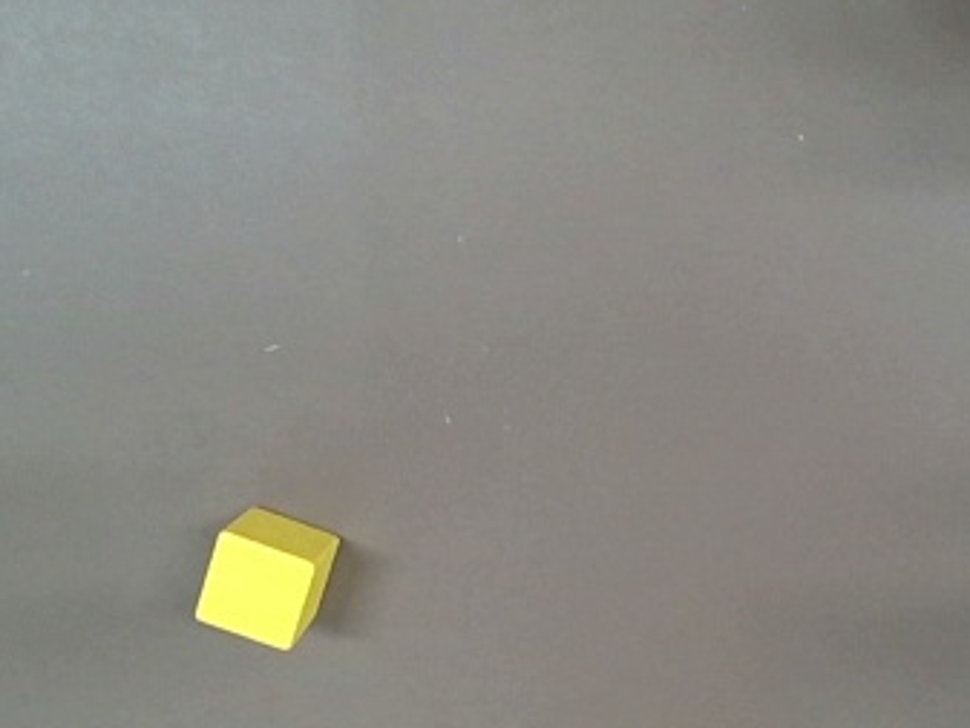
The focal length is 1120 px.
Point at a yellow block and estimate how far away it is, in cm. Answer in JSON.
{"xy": [272, 562], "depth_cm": 53.9}
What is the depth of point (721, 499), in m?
0.58
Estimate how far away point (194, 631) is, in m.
0.60
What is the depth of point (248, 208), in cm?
55.5
